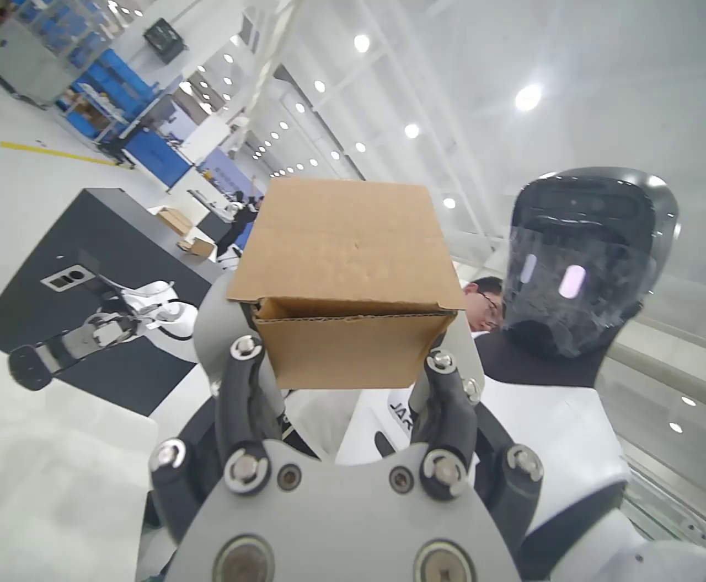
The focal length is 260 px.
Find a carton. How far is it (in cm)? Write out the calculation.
Location: (343, 258)
Opposite edges: (231, 283), (459, 283)
Size in the image = 459 - 231 = 228 px
Actual size ≈ 8.4 cm
Distance from the camera = focal length * actual size / size in the image = 260 * 8.4 / 228 = 9.6 cm
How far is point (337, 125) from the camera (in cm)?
700.8
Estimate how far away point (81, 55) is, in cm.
359.4
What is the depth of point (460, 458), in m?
0.065
